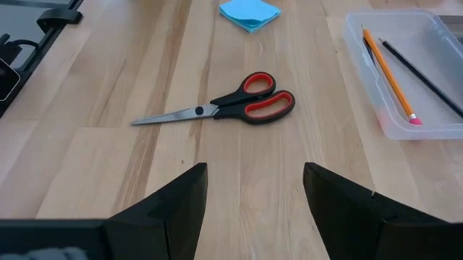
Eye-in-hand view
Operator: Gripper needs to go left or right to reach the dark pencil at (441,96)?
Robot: I'd say right.
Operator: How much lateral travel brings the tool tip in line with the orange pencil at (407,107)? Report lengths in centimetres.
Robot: Roughly 21 centimetres to the right for the orange pencil at (407,107).
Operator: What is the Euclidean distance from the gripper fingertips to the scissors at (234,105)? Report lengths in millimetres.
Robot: My estimate: 180 millimetres.
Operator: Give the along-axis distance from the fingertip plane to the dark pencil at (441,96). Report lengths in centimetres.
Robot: The dark pencil at (441,96): 21 centimetres.
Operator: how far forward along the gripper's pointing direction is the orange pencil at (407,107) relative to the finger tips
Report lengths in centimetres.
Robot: Roughly 18 centimetres.
